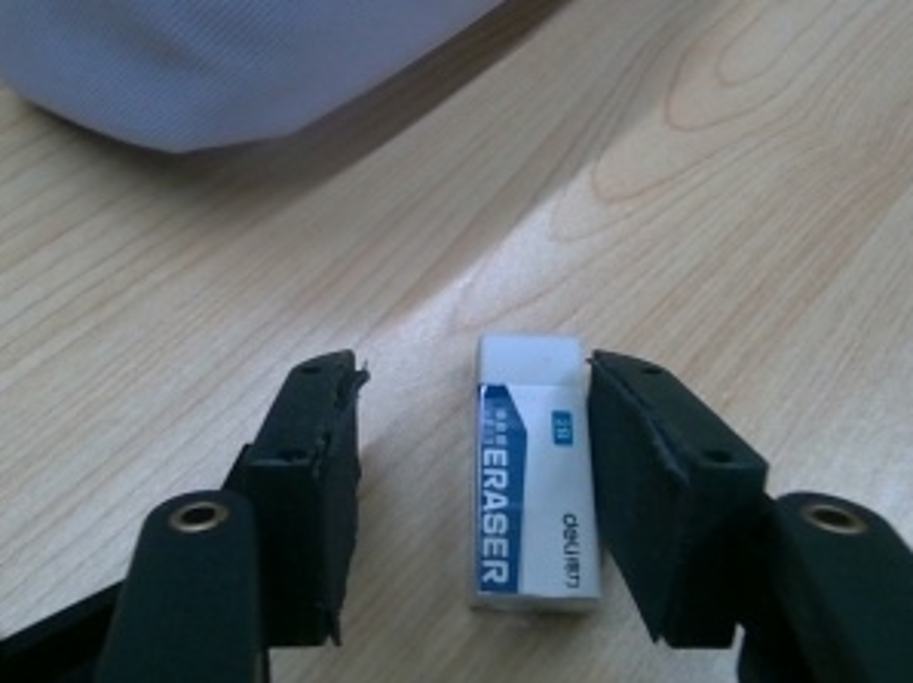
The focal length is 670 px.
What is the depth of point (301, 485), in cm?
6.9
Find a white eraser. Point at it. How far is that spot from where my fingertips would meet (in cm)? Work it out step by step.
Where the fingertips would meet: at (468, 405), depth ≈ 11.2 cm
White eraser: at (534, 574), depth ≈ 9.6 cm
Ahead = object depth − fingertip depth = 9.6 − 11.2 = -1.6 cm
Right of the fingertips ≈ 0.8 cm
Down from the fingertips ≈ 2.3 cm
Distance = √(ahead² + right² + down²) = √((-1.6)² + 0.8² + 2.3²) = 2.9 cm
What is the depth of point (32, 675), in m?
0.06
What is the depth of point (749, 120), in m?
0.15
